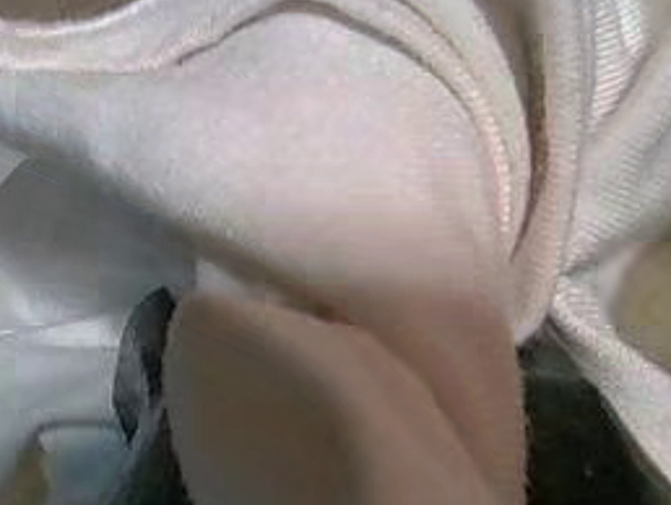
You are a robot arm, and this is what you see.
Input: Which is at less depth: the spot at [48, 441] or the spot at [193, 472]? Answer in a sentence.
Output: Between the spot at [48, 441] and the spot at [193, 472], the one closer to the camera is the spot at [193, 472].
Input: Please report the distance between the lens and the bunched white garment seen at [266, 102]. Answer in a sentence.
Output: From the viewpoint of this photo, the bunched white garment seen at [266, 102] is 2.7 inches away.
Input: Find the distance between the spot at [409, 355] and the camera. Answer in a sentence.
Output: From the lens, the spot at [409, 355] is about 2.5 inches away.
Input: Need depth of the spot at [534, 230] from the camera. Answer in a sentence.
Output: Looking through the camera, the spot at [534, 230] is about 3.1 inches away.
